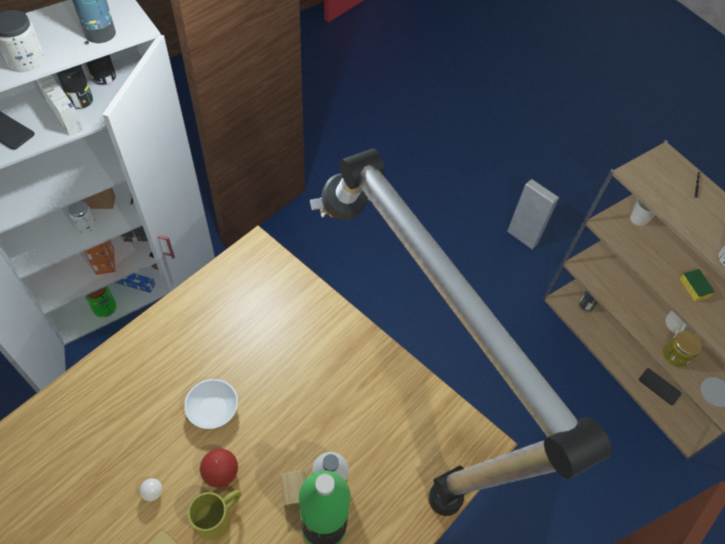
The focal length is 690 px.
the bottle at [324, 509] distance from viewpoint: 1.1 meters
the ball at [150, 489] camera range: 1.3 meters
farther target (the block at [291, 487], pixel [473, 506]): pixel [473, 506]
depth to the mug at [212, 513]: 1.4 meters
